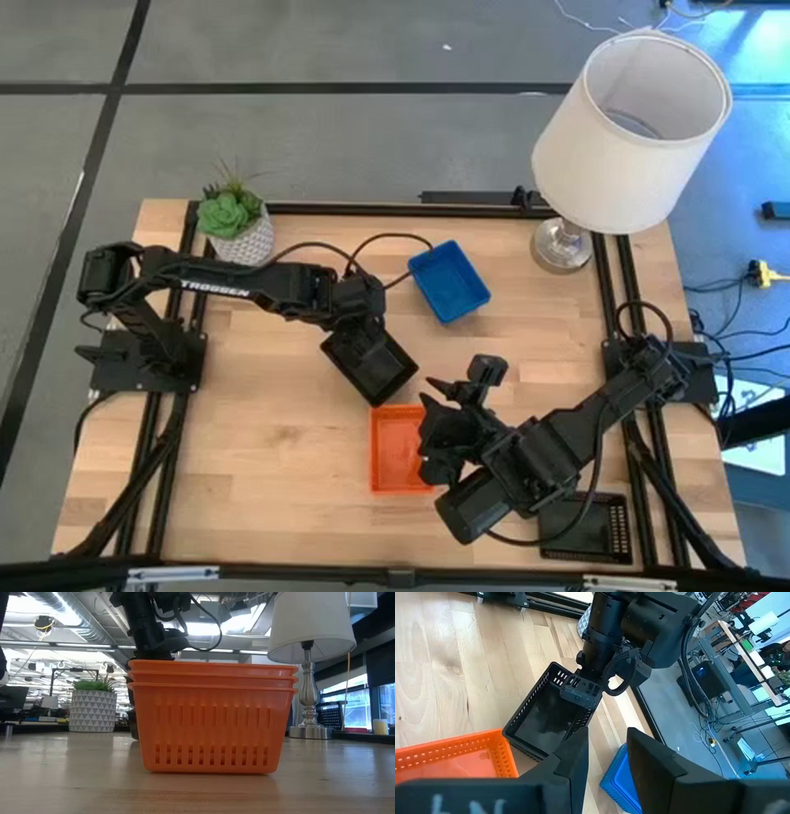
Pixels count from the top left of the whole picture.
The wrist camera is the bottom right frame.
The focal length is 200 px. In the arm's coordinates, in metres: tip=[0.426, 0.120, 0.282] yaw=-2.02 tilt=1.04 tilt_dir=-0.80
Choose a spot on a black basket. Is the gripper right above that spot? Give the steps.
Black basket: at (546, 718)
Spot straight below the gripper: (504, 801)
Error right in the picture ≈ 0.040 m
Error up in the picture ≈ 0.151 m
Picture right, in the arm's axes = (cos(yaw), sin(yaw)) = (cos(-2.02), sin(-2.02)) = (-0.434, -0.901)
Picture up, in the arm's axes = (-sin(yaw), cos(yaw)) = (0.901, -0.434)
Move = error right × picture right + error up × picture up = 0.040 × (-0.434, -0.901) + 0.151 × (0.901, -0.434) = (0.119, -0.102) m
New position = tip + move = (0.426, 0.120) + (0.119, -0.102) = (0.545, 0.018) m
Distance to move = √(0.119² + (-0.102)²) = 0.157 m
Lined up (within 0.02 m)? 0.157 ≥ 0.02, so no
